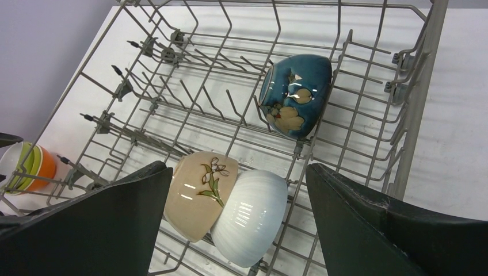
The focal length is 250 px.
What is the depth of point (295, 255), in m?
0.35
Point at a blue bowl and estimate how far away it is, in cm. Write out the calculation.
Location: (293, 94)
Edges: (282, 134), (305, 54)
Apparent size = sqrt((305 - 282)^2 + (134 - 54)^2) = 83 px
Actual size ≈ 10.8 cm
Distance from the camera = focal length * actual size / apparent size = 250 * 10.8 / 83 = 32.5 cm
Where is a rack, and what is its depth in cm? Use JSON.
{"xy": [165, 83], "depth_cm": 52.7}
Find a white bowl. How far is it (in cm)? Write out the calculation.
Location: (244, 229)
Edges: (229, 260), (273, 173)
Apparent size = sqrt((273 - 229)^2 + (260 - 173)^2) = 97 px
Actual size ≈ 10.8 cm
Distance from the camera = focal length * actual size / apparent size = 250 * 10.8 / 97 = 27.8 cm
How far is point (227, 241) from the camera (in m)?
0.27
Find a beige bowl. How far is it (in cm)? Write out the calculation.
Location: (205, 169)
Edges: (179, 232), (215, 153)
Apparent size = sqrt((215 - 179)^2 + (232 - 153)^2) = 87 px
Actual size ≈ 10.1 cm
Distance from the camera = focal length * actual size / apparent size = 250 * 10.1 / 87 = 29.0 cm
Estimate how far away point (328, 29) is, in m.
0.47
